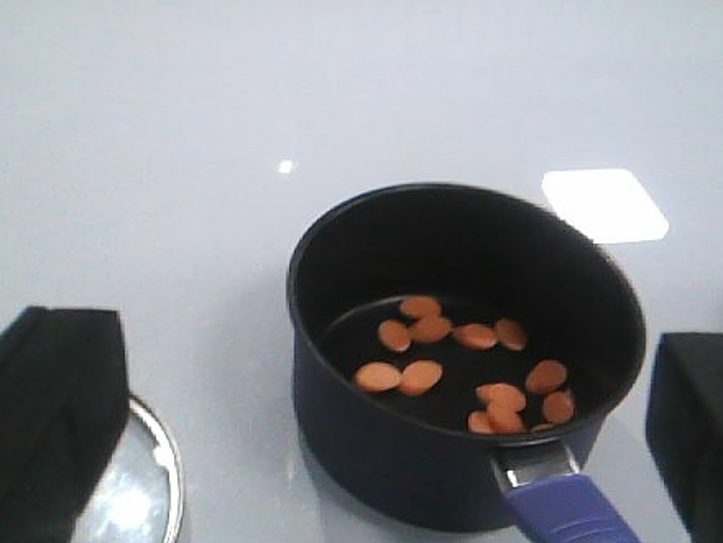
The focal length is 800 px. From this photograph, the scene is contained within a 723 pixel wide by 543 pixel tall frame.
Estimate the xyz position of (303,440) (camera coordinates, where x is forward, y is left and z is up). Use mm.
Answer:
(421, 29, -84)

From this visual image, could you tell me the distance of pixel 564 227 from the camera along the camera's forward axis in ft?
1.369

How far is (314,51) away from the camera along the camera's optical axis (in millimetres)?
721

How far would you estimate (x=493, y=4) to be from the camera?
2.736 ft

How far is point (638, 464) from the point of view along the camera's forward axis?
16.67 inches

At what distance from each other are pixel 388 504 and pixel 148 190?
0.284 m

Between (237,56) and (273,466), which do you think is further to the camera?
(237,56)

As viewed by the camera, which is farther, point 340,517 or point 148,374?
point 148,374

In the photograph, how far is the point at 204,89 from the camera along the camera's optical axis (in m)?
0.657

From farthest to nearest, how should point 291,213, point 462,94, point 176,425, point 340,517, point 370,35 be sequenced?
point 370,35, point 462,94, point 291,213, point 176,425, point 340,517

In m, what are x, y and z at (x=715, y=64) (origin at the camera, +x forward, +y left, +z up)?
(0.779, -0.353, 0.205)

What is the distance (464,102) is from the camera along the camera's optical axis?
2.232 ft

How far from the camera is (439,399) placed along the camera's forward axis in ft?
1.442

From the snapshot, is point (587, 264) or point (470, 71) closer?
point (587, 264)

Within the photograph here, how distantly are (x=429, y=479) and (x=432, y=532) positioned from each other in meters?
0.047

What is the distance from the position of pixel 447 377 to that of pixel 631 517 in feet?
0.373

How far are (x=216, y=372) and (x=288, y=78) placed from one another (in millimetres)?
322

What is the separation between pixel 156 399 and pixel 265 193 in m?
0.181

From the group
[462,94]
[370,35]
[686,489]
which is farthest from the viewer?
[370,35]

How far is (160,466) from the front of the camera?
1.325 ft

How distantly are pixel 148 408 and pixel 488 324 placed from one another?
19.3 centimetres

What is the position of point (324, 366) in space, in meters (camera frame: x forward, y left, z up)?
(0.345, 0.015, -0.039)

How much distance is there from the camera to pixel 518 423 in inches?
16.62
